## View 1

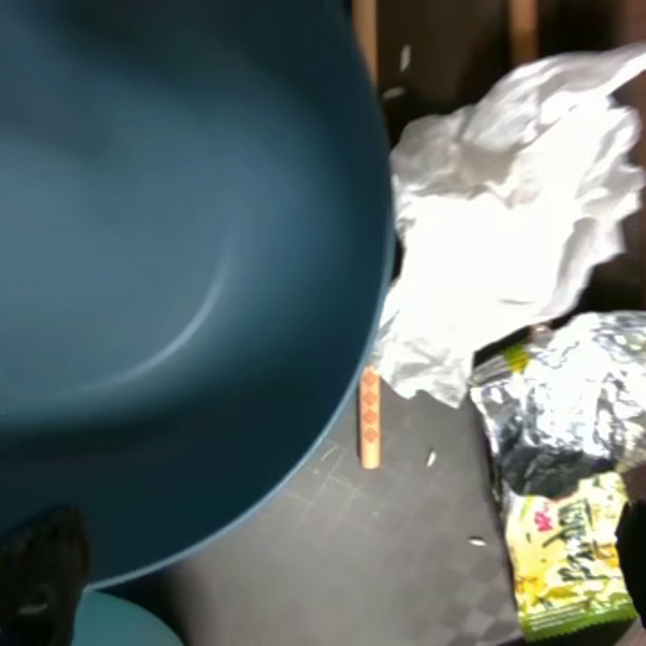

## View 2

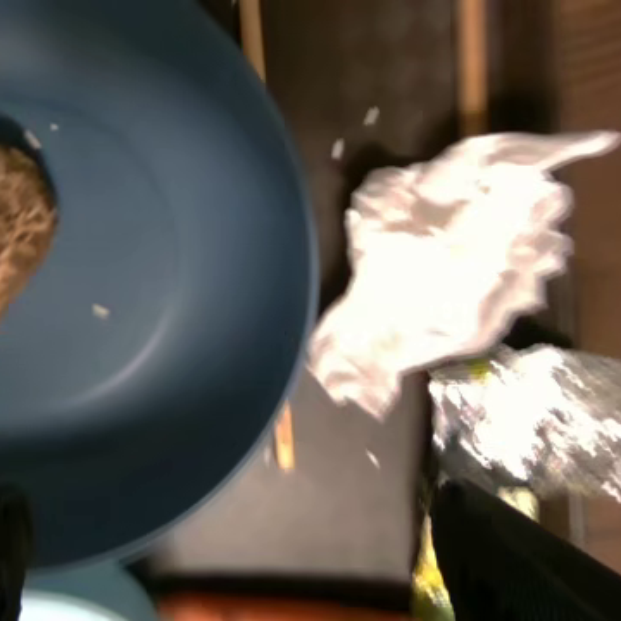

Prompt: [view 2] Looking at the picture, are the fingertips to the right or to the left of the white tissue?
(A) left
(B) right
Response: A

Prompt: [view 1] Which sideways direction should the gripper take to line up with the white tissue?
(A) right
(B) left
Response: A

